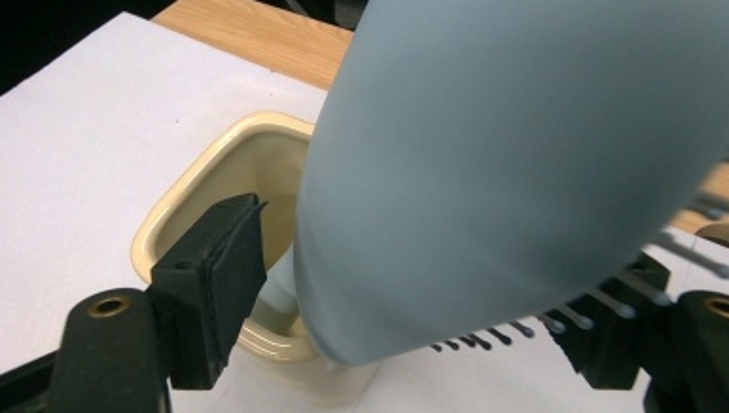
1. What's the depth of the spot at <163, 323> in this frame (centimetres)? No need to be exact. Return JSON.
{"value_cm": 7}
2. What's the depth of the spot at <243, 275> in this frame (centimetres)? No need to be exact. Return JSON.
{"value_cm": 9}
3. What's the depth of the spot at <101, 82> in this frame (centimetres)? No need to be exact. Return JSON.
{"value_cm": 35}
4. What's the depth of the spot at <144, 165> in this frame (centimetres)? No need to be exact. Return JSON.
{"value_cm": 30}
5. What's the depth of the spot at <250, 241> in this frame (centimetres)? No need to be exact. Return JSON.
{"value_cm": 9}
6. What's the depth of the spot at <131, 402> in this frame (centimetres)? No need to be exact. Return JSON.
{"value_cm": 5}
